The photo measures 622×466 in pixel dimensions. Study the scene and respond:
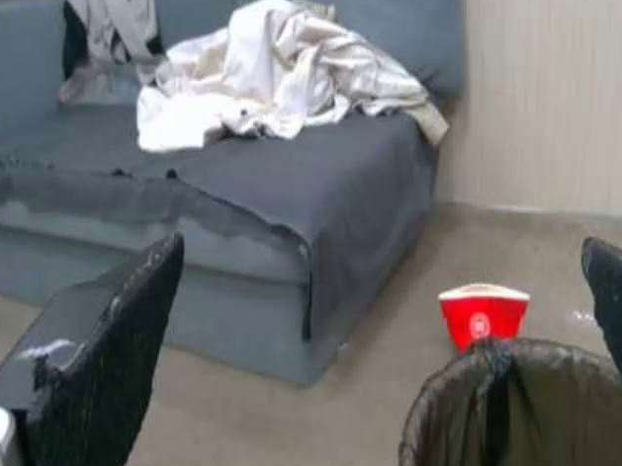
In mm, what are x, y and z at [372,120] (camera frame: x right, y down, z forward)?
(137, -185, 1077)

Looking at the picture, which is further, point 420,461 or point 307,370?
point 307,370

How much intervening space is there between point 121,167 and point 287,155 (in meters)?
0.340

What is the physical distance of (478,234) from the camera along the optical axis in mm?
1269

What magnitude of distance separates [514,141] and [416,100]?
35.1cm

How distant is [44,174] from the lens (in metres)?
1.065

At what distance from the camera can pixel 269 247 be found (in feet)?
2.566

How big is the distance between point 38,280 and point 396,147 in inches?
35.56

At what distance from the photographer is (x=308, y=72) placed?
3.623ft

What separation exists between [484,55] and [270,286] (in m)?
0.815

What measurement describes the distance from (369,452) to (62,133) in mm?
1037

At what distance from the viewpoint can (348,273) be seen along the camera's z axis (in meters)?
0.854

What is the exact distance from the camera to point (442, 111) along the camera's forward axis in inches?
52.94

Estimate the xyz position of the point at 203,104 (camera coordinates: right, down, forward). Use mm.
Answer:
(-239, -216, 1105)

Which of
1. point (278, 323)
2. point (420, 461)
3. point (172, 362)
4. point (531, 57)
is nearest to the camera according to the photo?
point (420, 461)

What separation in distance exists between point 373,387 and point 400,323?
17.6cm

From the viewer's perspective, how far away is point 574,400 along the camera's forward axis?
44.7 cm

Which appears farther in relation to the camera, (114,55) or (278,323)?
(114,55)

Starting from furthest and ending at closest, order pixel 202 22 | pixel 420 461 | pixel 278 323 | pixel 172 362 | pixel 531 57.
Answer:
1. pixel 202 22
2. pixel 531 57
3. pixel 172 362
4. pixel 278 323
5. pixel 420 461

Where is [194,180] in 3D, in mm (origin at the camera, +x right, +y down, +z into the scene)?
(-204, -69, 868)

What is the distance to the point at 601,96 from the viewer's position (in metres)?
1.185

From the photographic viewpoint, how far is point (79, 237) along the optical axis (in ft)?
3.451

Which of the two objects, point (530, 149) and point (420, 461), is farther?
point (530, 149)
